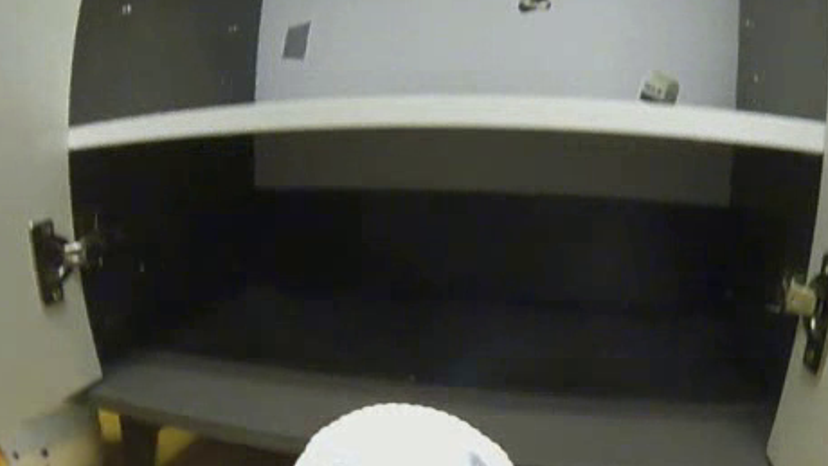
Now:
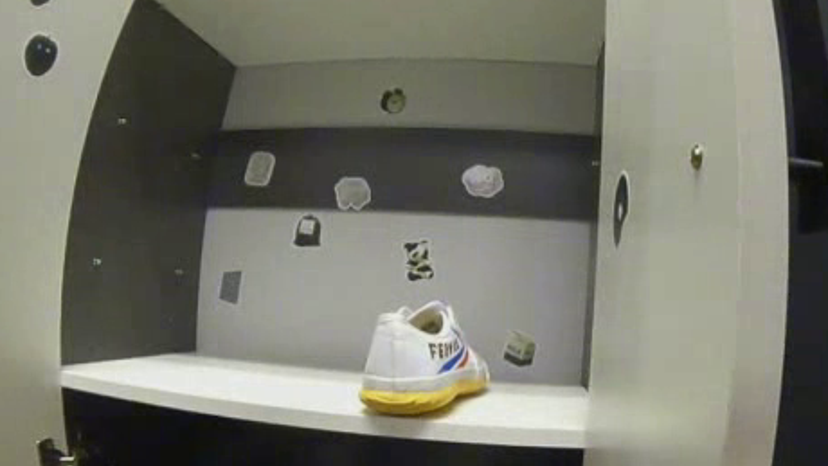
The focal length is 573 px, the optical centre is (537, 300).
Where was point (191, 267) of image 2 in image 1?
[248, 26]
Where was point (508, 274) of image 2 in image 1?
[642, 6]
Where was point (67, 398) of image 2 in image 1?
[76, 164]
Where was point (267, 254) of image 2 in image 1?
[341, 1]
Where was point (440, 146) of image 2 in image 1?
out of view
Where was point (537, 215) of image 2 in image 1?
out of view
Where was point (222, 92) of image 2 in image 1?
out of view
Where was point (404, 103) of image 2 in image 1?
out of view
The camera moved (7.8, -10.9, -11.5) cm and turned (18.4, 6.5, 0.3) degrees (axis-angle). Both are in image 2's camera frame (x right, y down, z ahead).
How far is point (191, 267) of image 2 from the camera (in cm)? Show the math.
Match in image 1: (248, 26)
Lens distortion: too large to triangulate
Estimated depth ≈ 64.7 cm
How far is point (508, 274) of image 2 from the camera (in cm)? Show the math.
Match in image 1: (642, 6)
Lens distortion: too large to triangulate
Estimated depth ≈ 69.4 cm
